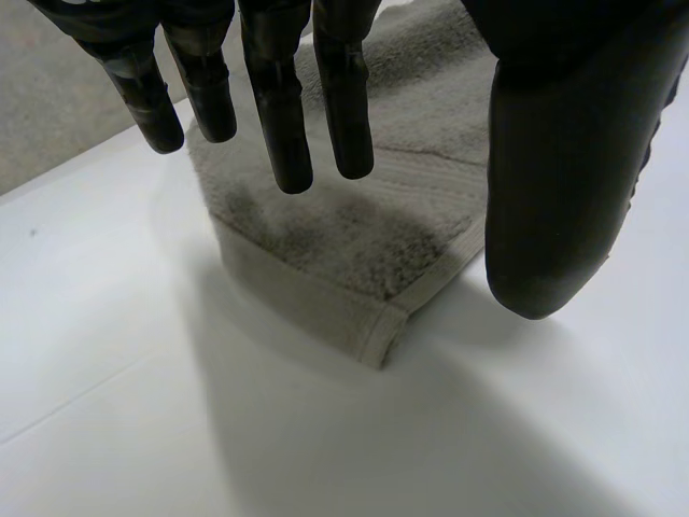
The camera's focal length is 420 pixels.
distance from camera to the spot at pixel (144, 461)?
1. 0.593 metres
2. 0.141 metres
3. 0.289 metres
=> 2. 0.141 metres
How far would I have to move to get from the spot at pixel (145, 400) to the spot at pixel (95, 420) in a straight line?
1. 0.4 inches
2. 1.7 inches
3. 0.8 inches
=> 3. 0.8 inches
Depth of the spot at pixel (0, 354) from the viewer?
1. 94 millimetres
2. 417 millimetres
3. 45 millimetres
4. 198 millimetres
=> 4. 198 millimetres
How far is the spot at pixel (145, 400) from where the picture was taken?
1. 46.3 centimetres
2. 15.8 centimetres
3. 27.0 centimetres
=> 2. 15.8 centimetres
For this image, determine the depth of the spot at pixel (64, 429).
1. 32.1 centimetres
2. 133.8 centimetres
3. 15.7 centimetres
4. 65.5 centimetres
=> 3. 15.7 centimetres
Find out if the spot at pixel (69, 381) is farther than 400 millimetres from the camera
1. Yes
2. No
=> 2. No
